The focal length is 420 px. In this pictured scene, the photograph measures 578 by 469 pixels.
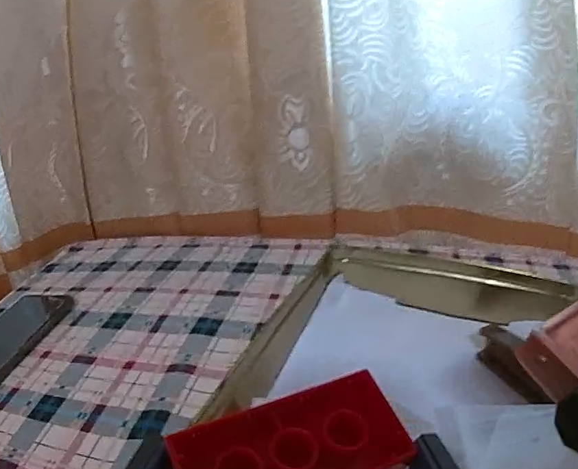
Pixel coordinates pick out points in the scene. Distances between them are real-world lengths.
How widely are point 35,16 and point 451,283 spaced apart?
21.10 inches

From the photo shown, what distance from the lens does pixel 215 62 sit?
0.419 metres

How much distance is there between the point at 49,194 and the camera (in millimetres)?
487

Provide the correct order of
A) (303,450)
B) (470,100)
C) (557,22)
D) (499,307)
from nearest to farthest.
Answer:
(303,450), (499,307), (557,22), (470,100)

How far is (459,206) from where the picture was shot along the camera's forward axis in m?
0.450

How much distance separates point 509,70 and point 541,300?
0.245 meters

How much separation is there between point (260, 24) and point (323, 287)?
268 mm

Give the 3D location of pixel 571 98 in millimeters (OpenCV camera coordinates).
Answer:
(284, -160, 348)

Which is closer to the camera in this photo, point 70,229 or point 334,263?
point 334,263

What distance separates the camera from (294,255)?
0.432 m

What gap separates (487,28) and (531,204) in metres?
0.199

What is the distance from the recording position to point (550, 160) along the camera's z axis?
387 mm

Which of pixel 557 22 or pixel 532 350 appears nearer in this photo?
pixel 532 350

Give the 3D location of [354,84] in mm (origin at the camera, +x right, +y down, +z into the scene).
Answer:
(63, -150, 391)

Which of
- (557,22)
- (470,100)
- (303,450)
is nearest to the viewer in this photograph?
(303,450)

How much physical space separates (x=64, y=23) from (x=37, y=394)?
0.420m

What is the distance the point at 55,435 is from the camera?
20.1 cm

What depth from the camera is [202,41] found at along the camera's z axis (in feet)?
1.345

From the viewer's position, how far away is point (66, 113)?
1.491ft

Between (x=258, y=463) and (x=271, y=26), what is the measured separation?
1.287ft

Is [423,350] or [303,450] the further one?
[423,350]

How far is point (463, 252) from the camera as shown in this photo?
42.7 cm

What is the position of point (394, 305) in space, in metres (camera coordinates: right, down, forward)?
(0.080, 0.052, 0.308)
